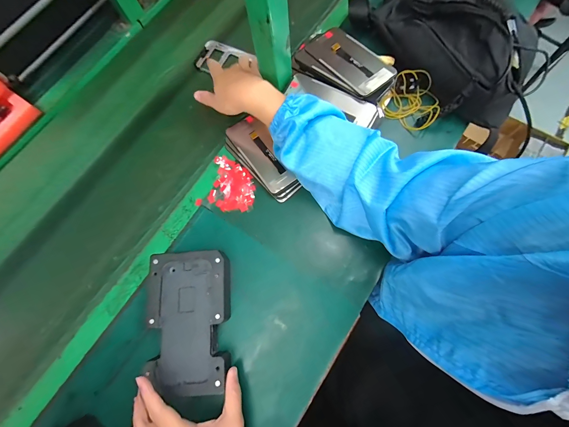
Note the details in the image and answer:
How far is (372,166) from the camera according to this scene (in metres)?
0.343

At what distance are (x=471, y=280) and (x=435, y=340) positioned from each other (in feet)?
0.251

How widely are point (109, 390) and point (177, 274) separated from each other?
0.663 feet

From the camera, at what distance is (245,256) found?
0.424 metres

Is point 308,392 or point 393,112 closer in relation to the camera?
point 308,392

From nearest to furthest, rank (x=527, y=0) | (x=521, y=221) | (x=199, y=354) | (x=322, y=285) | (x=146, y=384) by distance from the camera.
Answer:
(x=521, y=221) → (x=146, y=384) → (x=199, y=354) → (x=322, y=285) → (x=527, y=0)

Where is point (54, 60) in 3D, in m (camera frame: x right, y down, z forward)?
(-0.493, -0.329, 0.561)

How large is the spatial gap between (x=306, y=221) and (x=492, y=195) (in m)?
0.256

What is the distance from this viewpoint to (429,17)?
0.441 metres

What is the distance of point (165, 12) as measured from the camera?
592 mm

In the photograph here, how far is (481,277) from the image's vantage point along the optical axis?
22.0cm

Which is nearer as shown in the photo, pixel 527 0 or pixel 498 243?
pixel 498 243

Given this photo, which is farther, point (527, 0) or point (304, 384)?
point (527, 0)

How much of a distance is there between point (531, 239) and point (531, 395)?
0.339 feet

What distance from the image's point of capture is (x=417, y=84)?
46.5 cm

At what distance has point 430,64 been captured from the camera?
44.6 cm

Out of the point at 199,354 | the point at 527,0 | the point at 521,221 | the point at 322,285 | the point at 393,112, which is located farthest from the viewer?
the point at 527,0

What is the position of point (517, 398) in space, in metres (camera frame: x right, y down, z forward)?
(0.148, 0.117, 0.166)

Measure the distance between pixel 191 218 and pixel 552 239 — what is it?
16.98 inches

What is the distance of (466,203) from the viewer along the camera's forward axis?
24.4cm

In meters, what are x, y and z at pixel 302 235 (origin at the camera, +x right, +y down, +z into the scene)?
(0.031, 0.037, 0.437)

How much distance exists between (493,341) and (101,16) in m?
0.855

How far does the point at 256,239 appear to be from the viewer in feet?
1.415
